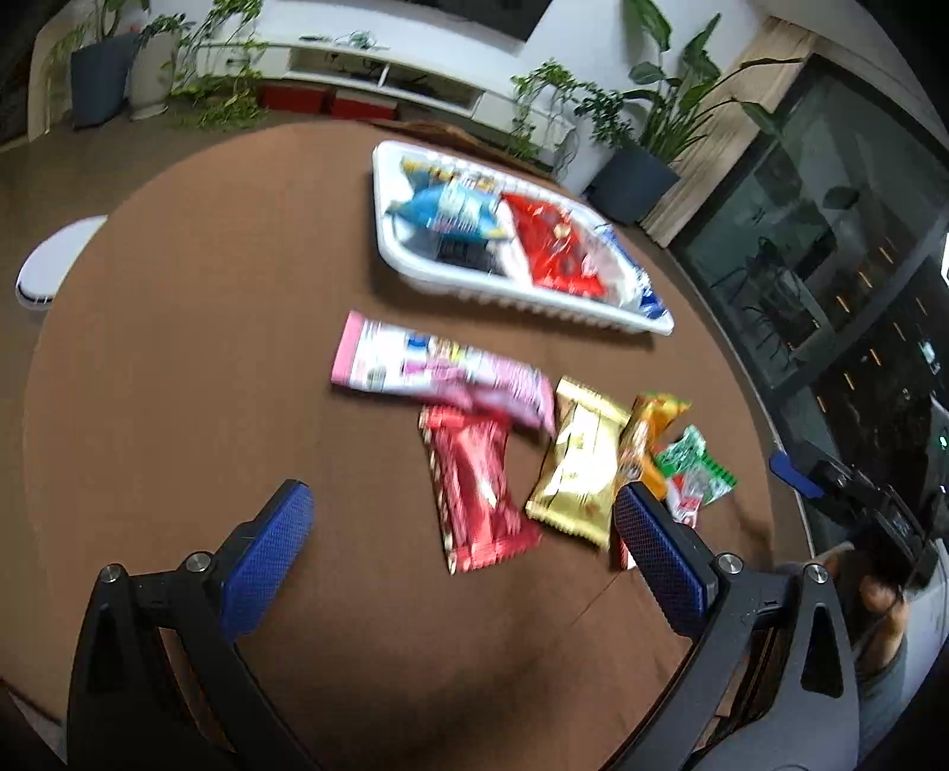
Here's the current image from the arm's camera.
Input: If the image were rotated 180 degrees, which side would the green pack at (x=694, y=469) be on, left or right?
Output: left
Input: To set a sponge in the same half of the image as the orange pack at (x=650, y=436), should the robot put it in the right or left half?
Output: right
